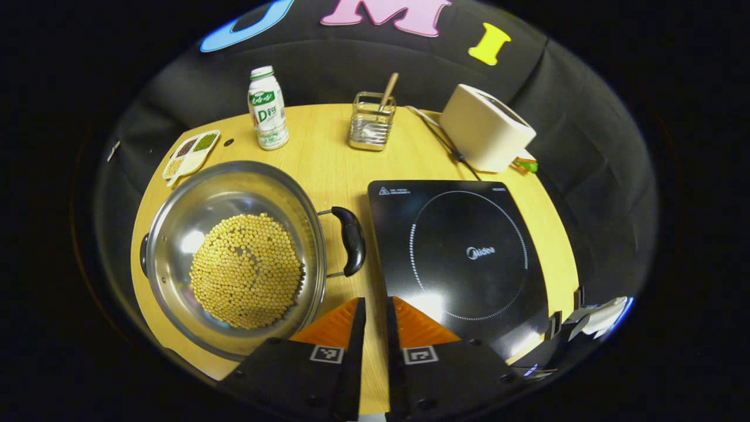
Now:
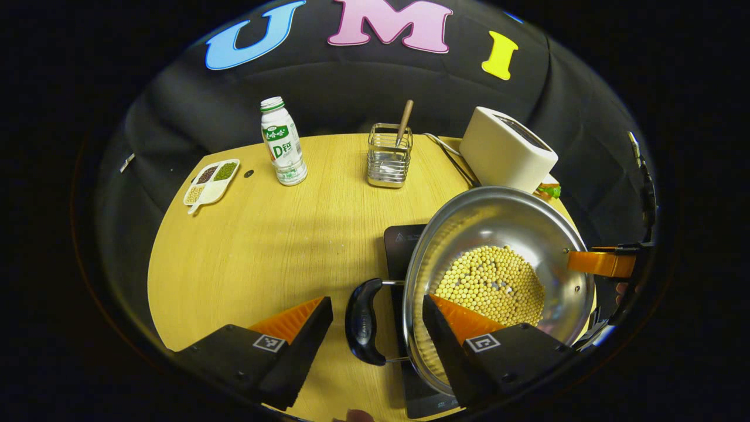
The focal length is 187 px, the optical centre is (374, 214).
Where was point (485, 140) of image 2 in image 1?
[465, 114]
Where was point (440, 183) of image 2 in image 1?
[420, 148]
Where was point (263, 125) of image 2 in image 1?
[251, 91]
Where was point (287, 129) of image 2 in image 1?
[274, 95]
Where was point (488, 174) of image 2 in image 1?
[466, 144]
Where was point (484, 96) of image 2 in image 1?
[468, 77]
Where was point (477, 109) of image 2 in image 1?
[459, 86]
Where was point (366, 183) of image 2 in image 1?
[348, 145]
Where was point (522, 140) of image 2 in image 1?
[502, 115]
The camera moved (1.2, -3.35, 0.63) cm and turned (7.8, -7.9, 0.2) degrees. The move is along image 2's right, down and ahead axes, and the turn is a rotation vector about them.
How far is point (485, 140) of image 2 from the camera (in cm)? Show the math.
In image 1: (465, 114)
Lens distortion: too large to triangulate
Estimated depth ≈ 32.2 cm
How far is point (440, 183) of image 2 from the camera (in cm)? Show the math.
In image 1: (420, 148)
Lens distortion: too large to triangulate
Estimated depth ≈ 36.8 cm
